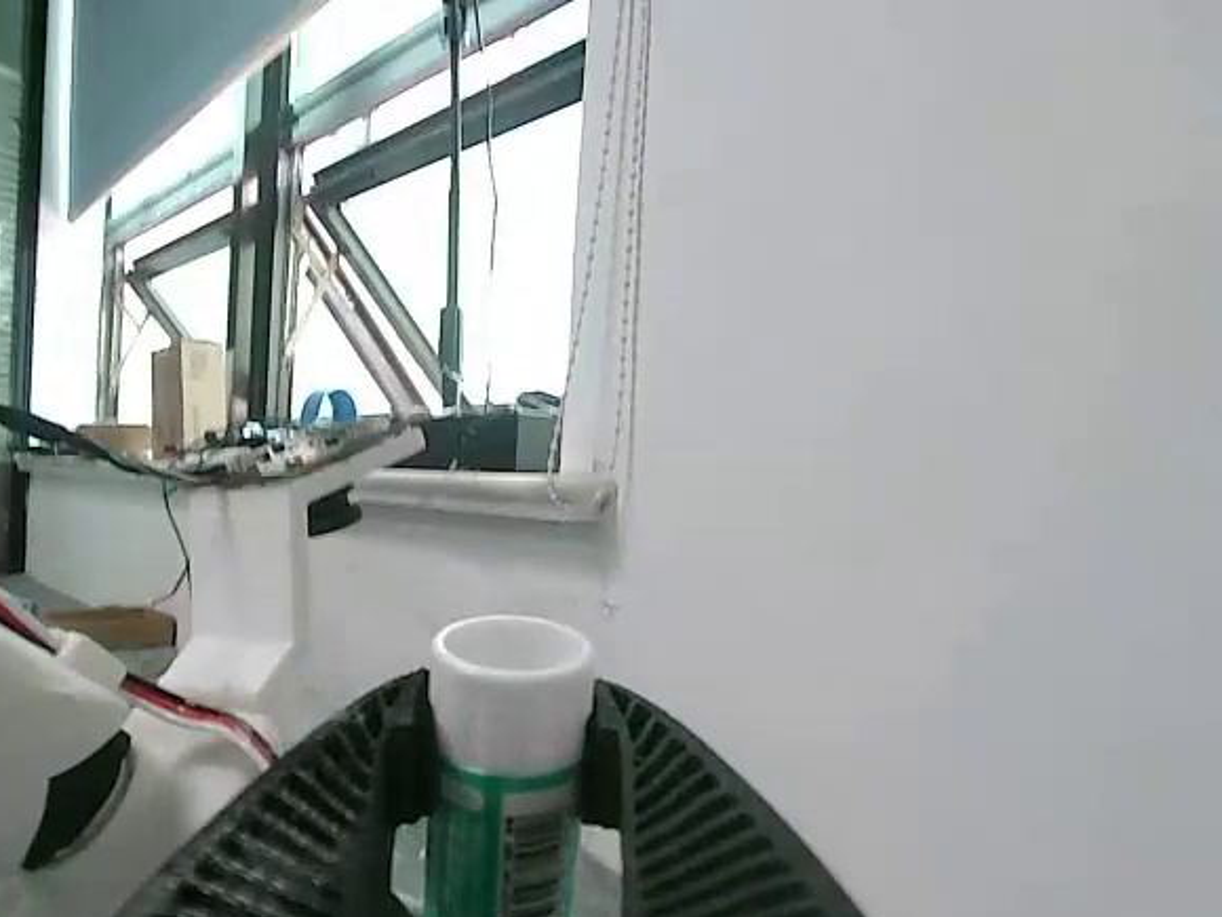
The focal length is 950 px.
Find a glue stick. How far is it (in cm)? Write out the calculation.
Location: (527, 654)
Opposite edges: (435, 812), (576, 816)
Size in pixels = √((576 − 435)² + (816 − 812)²) = 141 px
True size ≈ 1.8 cm
Depth = focal length × true size / size in pixels = 950 × 1.8 / 141 = 12.1 cm
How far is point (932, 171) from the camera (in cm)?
52.6
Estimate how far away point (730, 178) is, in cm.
62.6
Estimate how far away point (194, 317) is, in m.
1.796
